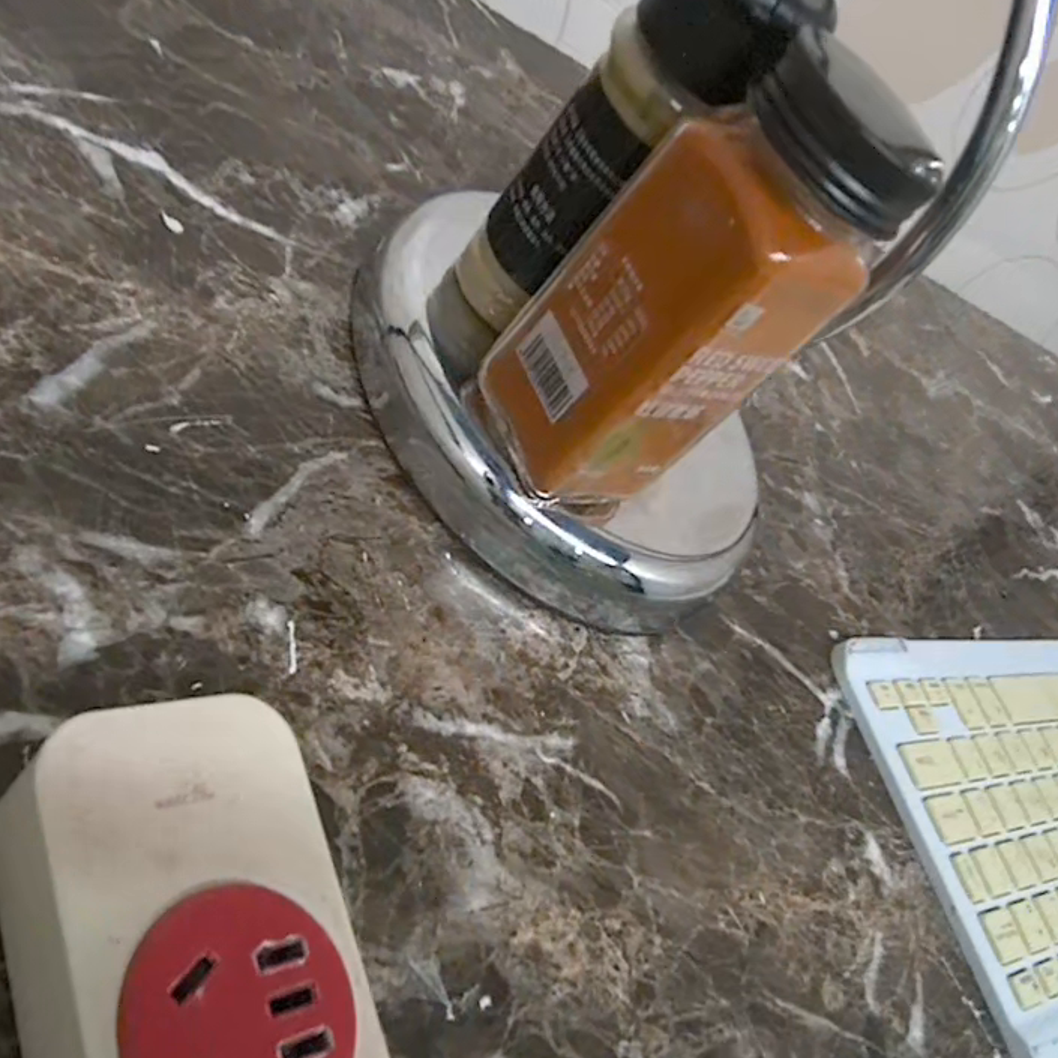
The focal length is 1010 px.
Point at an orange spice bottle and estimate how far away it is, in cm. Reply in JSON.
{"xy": [715, 269], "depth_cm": 20.9}
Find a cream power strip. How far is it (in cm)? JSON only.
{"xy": [174, 913], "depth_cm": 15.0}
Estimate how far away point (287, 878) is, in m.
0.16
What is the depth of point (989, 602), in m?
0.43
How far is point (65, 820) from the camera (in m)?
0.15
